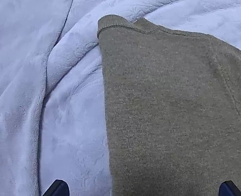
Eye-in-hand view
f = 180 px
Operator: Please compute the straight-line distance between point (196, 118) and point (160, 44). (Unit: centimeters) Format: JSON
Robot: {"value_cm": 11.2}
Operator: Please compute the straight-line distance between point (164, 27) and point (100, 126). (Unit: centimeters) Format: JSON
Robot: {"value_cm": 16.7}
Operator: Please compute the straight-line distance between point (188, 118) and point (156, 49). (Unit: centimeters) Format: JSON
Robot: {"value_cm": 10.0}
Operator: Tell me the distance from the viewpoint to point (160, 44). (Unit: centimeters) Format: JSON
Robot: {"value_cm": 23.8}
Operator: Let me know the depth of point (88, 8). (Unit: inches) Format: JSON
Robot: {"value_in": 11.1}
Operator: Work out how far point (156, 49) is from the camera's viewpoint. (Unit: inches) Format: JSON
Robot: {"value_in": 9.1}
